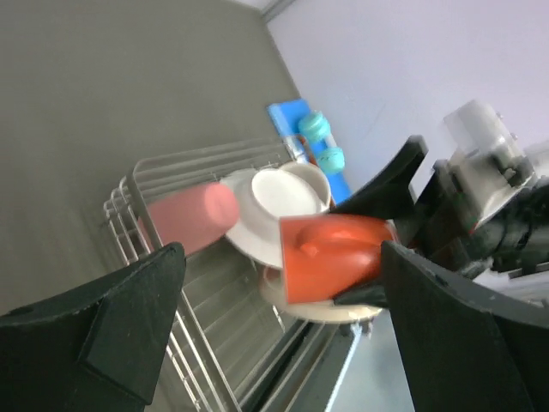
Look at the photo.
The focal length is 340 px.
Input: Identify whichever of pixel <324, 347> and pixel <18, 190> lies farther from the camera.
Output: pixel <324, 347>
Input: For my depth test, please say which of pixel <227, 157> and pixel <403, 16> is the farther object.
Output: pixel <403, 16>
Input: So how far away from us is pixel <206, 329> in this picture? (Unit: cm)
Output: 45.3
